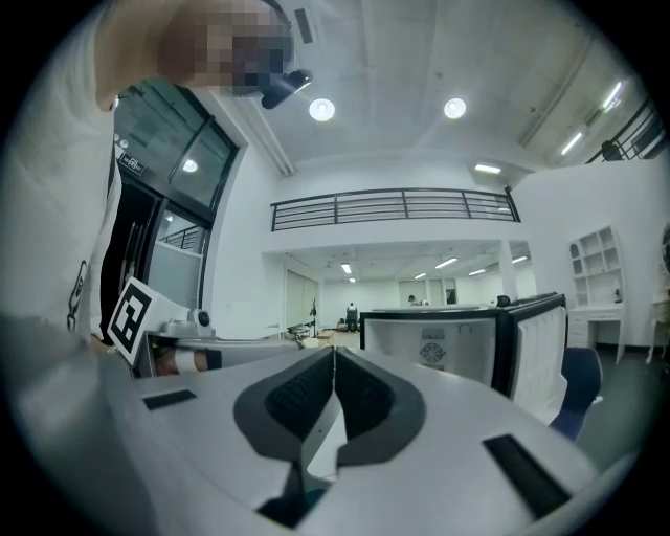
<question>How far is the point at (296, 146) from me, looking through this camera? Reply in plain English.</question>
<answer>Looks like 11ft.</answer>
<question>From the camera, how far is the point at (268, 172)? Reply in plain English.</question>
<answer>The point at (268, 172) sits about 11ft away.</answer>
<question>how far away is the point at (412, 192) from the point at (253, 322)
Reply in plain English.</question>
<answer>~15ft</answer>
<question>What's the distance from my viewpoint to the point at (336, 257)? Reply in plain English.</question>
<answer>It's about 15ft away.</answer>
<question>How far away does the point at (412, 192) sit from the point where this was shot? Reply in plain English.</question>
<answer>Looks like 11ft.</answer>
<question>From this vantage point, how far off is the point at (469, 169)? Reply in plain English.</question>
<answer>The point at (469, 169) sits about 10ft away.</answer>
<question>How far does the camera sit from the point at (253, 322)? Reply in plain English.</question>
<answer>That's 10ft.</answer>
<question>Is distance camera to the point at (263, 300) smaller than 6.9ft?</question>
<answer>No</answer>
